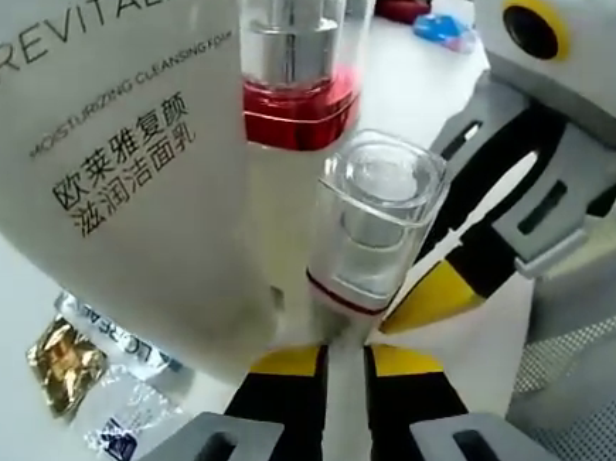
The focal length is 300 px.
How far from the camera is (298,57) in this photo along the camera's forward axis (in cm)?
6.1

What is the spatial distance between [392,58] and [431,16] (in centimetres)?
26.8

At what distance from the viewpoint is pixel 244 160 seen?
0.063m

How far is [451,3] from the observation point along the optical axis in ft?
1.613

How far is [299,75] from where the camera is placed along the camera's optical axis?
0.064 metres

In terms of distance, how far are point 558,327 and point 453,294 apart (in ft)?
0.414

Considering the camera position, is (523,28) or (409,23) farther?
(409,23)

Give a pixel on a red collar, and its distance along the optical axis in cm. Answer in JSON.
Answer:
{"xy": [296, 120], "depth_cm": 6.7}

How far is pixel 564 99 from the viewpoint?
0.073m

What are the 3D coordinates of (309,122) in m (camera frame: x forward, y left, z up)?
(0.067, 0.000, 0.025)

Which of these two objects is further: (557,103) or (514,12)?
(557,103)

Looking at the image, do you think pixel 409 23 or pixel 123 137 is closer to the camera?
pixel 123 137

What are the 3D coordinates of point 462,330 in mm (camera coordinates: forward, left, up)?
(161, -94, -63)

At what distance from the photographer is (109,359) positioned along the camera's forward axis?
13.8 centimetres

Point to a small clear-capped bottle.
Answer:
(367, 229)

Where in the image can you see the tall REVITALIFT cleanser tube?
(123, 109)

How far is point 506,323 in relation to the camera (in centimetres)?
16.1

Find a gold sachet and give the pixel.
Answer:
(64, 354)

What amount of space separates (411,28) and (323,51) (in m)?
0.778

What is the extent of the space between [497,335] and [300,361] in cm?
13.9

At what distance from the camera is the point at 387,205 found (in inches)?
2.44
